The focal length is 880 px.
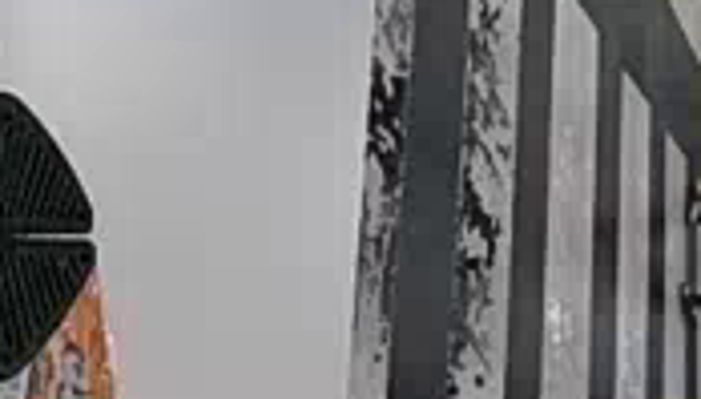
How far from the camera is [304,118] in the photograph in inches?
19.78

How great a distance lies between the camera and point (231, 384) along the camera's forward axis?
0.43 metres

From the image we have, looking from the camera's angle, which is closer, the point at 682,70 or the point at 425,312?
the point at 425,312

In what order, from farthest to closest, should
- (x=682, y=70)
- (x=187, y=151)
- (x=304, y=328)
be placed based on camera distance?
(x=682, y=70) → (x=304, y=328) → (x=187, y=151)

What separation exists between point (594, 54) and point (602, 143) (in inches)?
14.79

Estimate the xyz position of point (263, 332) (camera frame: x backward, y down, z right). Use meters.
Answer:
(-0.457, 0.070, -0.045)

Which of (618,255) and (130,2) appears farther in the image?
(618,255)

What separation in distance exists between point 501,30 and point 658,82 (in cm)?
224.2

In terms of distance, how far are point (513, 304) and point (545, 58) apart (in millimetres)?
953

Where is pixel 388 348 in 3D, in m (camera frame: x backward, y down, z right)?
(-2.074, 0.356, 0.092)

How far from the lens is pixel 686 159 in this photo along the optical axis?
5.26 m

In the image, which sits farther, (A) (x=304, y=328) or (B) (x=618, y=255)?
(B) (x=618, y=255)

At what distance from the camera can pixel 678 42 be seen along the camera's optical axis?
5.29m

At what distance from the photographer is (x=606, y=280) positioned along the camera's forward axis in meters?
3.66

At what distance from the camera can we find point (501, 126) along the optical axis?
2773 mm

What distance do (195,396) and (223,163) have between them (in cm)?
11.5

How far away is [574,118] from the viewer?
3.41m

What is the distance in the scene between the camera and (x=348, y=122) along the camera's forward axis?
54.2 centimetres

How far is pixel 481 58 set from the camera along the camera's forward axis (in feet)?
8.70

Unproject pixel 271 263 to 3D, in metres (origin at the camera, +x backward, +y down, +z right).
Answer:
(-0.468, 0.035, -0.042)

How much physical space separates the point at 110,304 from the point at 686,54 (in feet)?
18.37

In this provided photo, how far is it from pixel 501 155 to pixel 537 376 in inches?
30.19

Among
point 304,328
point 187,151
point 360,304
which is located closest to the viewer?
point 187,151
